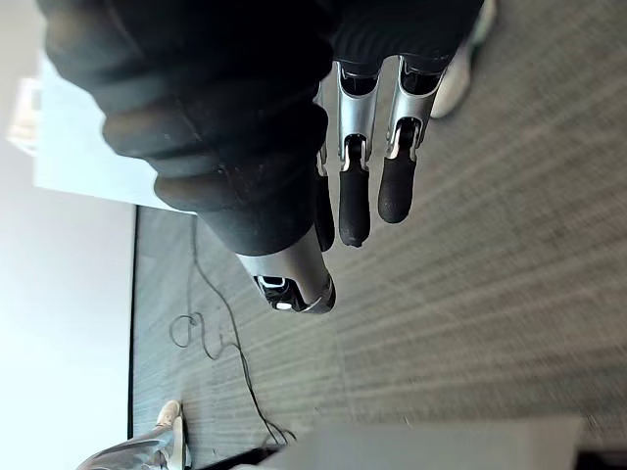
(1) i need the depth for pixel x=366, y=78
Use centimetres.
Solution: 9.2 cm
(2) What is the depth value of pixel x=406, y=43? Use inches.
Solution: 2.5 in
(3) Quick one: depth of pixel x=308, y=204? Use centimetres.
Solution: 6.4 cm
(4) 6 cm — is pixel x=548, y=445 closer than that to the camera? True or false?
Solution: false
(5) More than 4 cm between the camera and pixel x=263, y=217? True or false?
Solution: true
